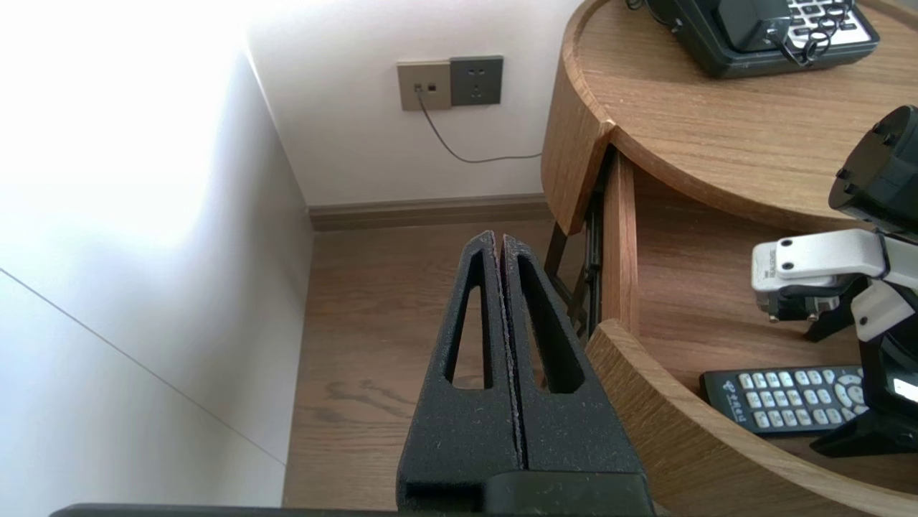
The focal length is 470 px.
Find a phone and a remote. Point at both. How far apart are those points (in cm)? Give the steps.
Phone: pixel (747, 38), depth ≈ 39.7 cm
Remote: pixel (782, 401), depth ≈ 34.6 cm
Difference across the image ≈ 29.3 cm
Depth difference = 39.7 − 34.6 = 5.1 cm
Distance = √(difference across the image² + depth difference²) = √(29.3² + 5.1²) = 29.7 cm
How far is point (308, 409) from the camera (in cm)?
80.3
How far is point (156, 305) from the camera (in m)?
0.455
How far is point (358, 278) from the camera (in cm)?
95.8
